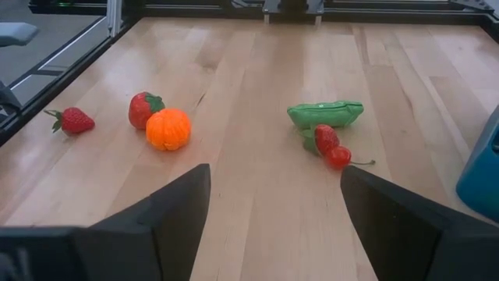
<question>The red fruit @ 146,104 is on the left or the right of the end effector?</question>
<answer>left</answer>
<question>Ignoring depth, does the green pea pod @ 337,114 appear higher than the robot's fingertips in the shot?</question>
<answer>yes</answer>
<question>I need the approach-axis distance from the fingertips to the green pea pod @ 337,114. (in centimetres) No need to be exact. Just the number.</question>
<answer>20</answer>
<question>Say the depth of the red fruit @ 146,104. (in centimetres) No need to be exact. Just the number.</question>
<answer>31</answer>
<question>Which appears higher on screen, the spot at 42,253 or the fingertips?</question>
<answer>the fingertips</answer>
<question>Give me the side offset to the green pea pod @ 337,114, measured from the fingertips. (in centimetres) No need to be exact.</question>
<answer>10 right</answer>
